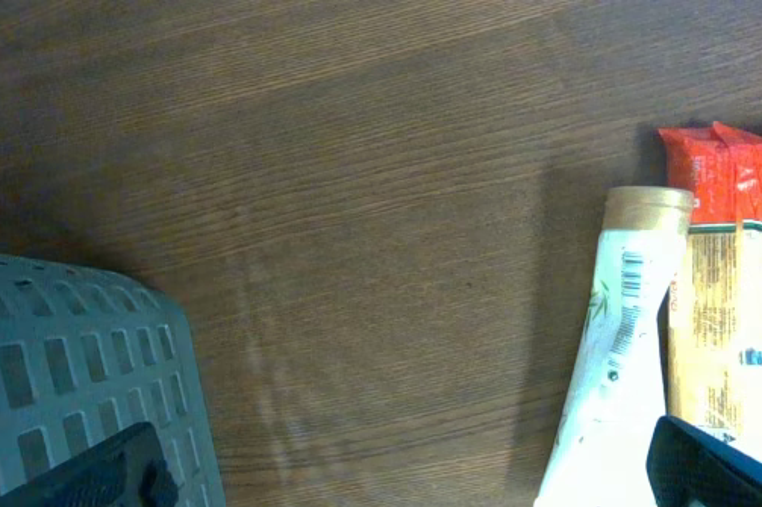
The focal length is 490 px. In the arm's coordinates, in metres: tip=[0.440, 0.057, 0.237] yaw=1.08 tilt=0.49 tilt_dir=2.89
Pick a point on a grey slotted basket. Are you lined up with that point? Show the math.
Grey slotted basket: at (59, 357)
Spot straight below the gripper: (453, 331)
Offset right in the picture: about -0.170 m
Offset up in the picture: about -0.001 m
Picture right, in the arm's axes = (cos(yaw), sin(yaw)) = (cos(1.08), sin(1.08)) = (0.471, 0.882)
Picture up, in the arm's axes = (-sin(yaw), cos(yaw)) = (-0.882, 0.471)
Move = offset right * picture right + offset up * picture up = -0.170 * (0.471, 0.882) + (-0.001) * (-0.882, 0.471) = (-0.079, -0.150) m
New position = tip + move = (0.440, 0.057) + (-0.079, -0.150) = (0.361, -0.093) m
Distance to move = sqrt((-0.079)^2 + (-0.150)^2) = 0.170 m
Lined up (within 0.02 m)? 0.170 >= 0.02, so no
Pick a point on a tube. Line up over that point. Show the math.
Tube: at (594, 492)
Spot straight below the gripper: (453, 331)
Offset right in the picture: about 0.090 m
Offset up in the picture: about -0.098 m
Picture right, in the arm's axes = (cos(yaw), sin(yaw)) = (cos(1.08), sin(1.08)) = (0.471, 0.882)
Picture up, in the arm's axes = (-sin(yaw), cos(yaw)) = (-0.882, 0.471)
Move = offset right * picture right + offset up * picture up = 0.090 * (0.471, 0.882) + (-0.098) * (-0.882, 0.471) = (0.129, 0.033) m
New position = tip + move = (0.440, 0.057) + (0.129, 0.033) = (0.569, 0.090) m
Distance to move = sqrt(0.129^2 + 0.033^2) = 0.133 m
Lined up before the move (within 0.02 m)? 0.133 >= 0.02, so no
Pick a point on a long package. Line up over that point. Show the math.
Long package: at (746, 373)
Spot straight below the gripper: (453, 331)
Offset right in the picture: about 0.173 m
Offset up in the picture: about -0.019 m
Picture right, in the arm's axes = (cos(yaw), sin(yaw)) = (cos(1.08), sin(1.08)) = (0.471, 0.882)
Picture up, in the arm's axes = (-sin(yaw), cos(yaw)) = (-0.882, 0.471)
Move = offset right * picture right + offset up * picture up = 0.173 * (0.471, 0.882) + (-0.019) * (-0.882, 0.471) = (0.098, 0.144) m
New position = tip + move = (0.440, 0.057) + (0.098, 0.144) = (0.538, 0.201) m
Distance to move = sqrt(0.098^2 + 0.144^2) = 0.174 m
Lined up before the move (within 0.02 m)? 0.174 >= 0.02, so no
